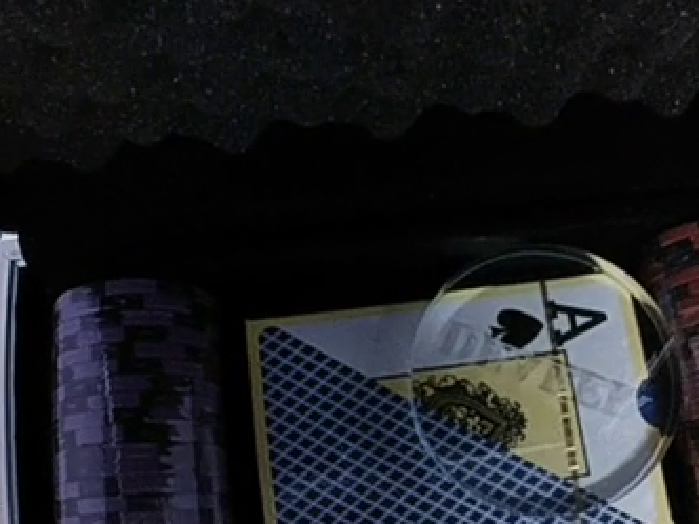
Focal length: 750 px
How far back from the spot at pixel (554,51) is the spot at pixel (558,171) along the optical axis? (in inches) Round it. Leave out the unit.
1
How far back from the spot at pixel (66,32) is the spot at pixel (474,297) along the optical axis? (in inches) Round it. Leave out the unit.
2
Work out how far the spot at pixel (409,415) is from the camera's viewpoint. (in inches) Round it. Leave out the unit.
6
The spot at pixel (451,379) — depth? (in inches) Round it. Leave out the unit.
6
Check whether the distance from the camera to the spot at pixel (93,337) exceeds 11 inches.
no
Give the 3D distance separating the spot at pixel (451,379) and the spot at pixel (554,51). (in inches) Round it. Leave out the unit.
3
